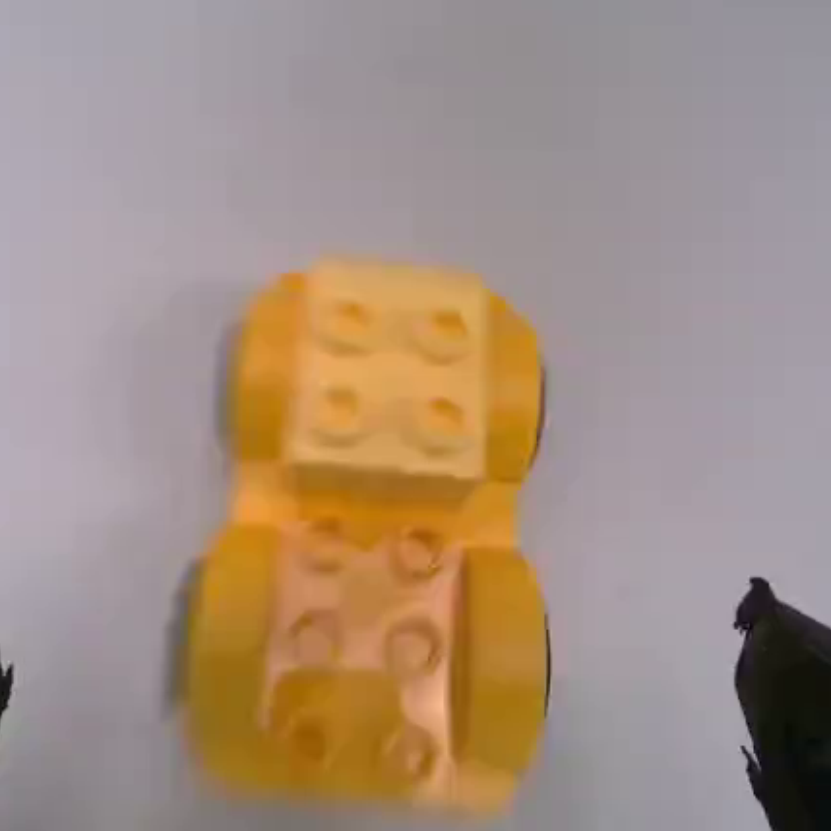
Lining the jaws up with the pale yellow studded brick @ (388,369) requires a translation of 0.1 in right and 0.6 in up.
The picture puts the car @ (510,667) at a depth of 4.7 in.
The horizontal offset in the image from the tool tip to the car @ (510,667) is 0.9 in right.
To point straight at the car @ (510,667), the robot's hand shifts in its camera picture down.
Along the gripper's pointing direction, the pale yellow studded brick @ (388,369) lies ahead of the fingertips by 1.9 in.
